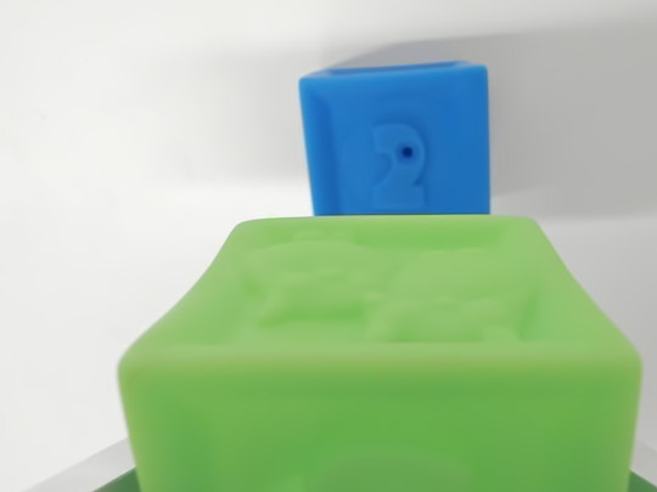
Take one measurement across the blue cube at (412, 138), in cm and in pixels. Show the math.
Actual size ≈ 5.3 cm
Opposite edges: (305, 140), (486, 137)
Apparent size = √((486 - 305)² + (140 - 137)²) = 181 px
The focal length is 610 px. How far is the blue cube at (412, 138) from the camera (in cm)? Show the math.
Depth = focal length · actual size / apparent size = 610 · 5.3 / 181 = 17.9 cm
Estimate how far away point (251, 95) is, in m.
0.229
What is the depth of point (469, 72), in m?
0.175
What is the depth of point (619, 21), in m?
0.220
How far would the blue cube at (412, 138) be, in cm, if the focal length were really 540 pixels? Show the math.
Depth = focal length · actual size / apparent size = 540 · 5.3 / 181 = 15.8 cm
